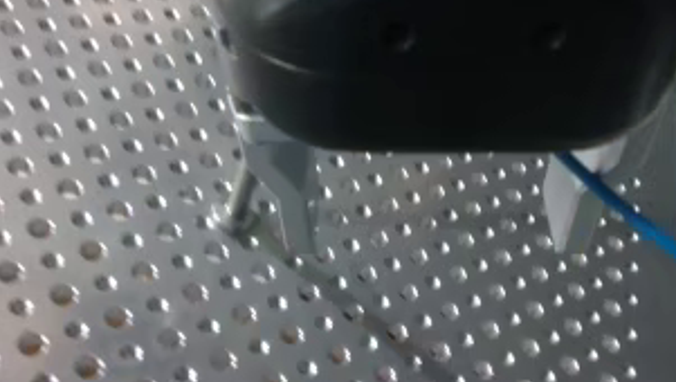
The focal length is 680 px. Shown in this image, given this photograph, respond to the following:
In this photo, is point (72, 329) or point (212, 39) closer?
point (72, 329)

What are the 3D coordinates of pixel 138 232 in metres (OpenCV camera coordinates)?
(-0.078, 0.016, 0.272)

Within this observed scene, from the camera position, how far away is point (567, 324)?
0.31 meters

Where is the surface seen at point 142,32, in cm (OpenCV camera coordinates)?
(-9.1, -7.4, 32.8)

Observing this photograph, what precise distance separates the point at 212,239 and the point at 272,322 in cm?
4.2

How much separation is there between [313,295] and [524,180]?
137 mm

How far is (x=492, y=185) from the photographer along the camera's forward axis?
0.34m

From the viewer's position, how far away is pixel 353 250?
0.979 ft

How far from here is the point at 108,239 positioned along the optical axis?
0.27m

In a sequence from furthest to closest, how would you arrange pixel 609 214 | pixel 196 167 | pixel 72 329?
pixel 609 214 > pixel 196 167 > pixel 72 329

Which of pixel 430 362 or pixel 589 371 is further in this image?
pixel 589 371

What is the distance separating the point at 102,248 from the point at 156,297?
28mm

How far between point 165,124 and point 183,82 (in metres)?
0.03

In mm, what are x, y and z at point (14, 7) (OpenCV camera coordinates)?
(-142, -81, 314)

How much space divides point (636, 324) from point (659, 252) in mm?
52

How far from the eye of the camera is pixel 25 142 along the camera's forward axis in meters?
0.28

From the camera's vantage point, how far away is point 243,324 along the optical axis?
0.865ft

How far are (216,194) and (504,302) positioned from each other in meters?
0.14

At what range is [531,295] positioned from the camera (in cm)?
31.2

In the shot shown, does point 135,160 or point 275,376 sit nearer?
point 275,376

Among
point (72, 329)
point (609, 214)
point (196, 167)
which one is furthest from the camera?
point (609, 214)

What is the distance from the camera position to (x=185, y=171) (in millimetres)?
294

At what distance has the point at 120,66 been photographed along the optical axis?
31.4cm
